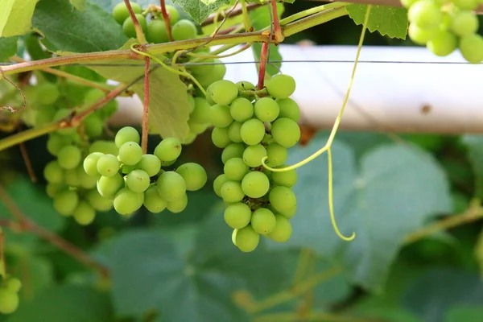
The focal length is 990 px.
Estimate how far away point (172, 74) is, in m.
0.664
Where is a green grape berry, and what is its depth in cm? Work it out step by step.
Pixel: (280, 86)
Edge pixels: (266, 87), (295, 84)
Span in pixels = √((295 − 266)² + (87 − 84)²) = 29 px
Actual span ≈ 1.7 cm
Depth = focal length × actual span ÷ span in pixels = 990 × 1.7 ÷ 29 = 58.0 cm
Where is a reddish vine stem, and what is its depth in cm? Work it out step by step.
Pixel: (146, 106)
Edge pixels: (144, 153), (147, 57)
Span in pixels = √((147 − 144)² + (153 − 57)²) = 96 px
Actual span ≈ 5.8 cm
Depth = focal length × actual span ÷ span in pixels = 990 × 5.8 ÷ 96 = 59.8 cm
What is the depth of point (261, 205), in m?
0.601
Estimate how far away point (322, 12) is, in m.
0.598
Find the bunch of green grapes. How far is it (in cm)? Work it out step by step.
Pixel: (247, 153)
Edge pixels: (249, 82), (255, 248)
Span in pixels = √((255 − 249)² + (248 − 82)²) = 166 px
Actual span ≈ 9.9 cm
Depth = focal length × actual span ÷ span in pixels = 990 × 9.9 ÷ 166 = 59.0 cm
